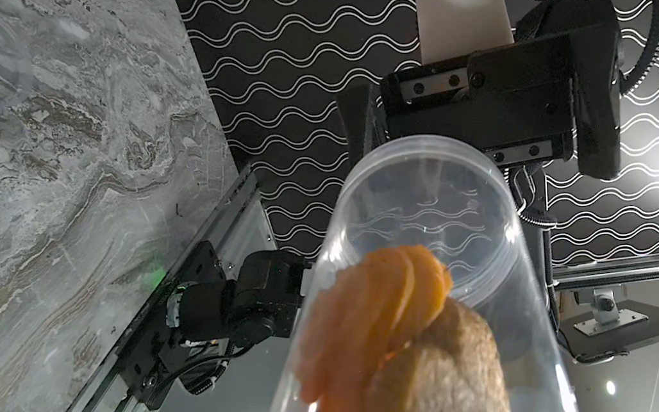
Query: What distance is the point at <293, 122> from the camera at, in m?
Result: 0.727
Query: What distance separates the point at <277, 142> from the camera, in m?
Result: 0.750
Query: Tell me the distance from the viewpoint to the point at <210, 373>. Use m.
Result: 0.566
